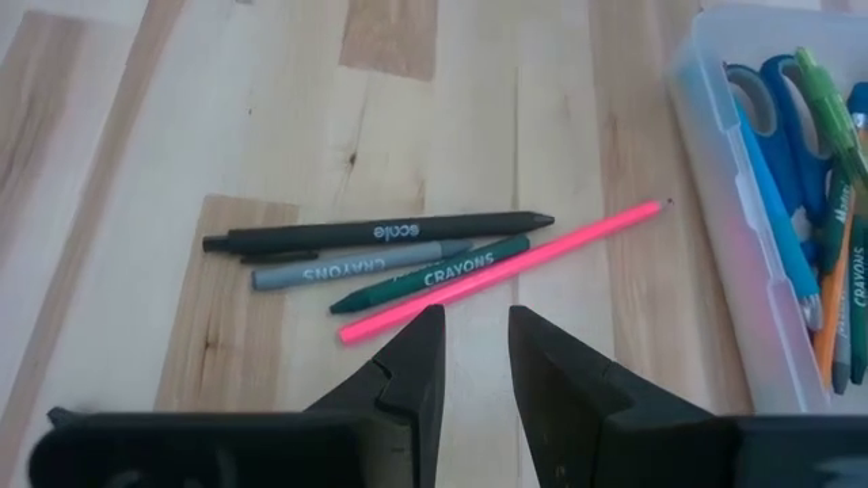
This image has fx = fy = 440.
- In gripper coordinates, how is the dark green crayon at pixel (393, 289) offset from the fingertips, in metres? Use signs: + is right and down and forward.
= -0.027, 0.022, 0.064
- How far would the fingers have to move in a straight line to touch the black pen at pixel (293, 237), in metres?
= 0.094
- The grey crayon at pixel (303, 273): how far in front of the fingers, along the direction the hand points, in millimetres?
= 60
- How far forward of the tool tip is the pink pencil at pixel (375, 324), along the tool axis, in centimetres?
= 5.4
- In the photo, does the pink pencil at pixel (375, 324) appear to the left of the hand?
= Yes.
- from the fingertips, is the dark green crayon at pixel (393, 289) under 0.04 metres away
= No.
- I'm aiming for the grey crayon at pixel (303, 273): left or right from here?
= left
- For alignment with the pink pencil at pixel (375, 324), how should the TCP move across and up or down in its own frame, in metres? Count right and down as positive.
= -0.034, 0.032
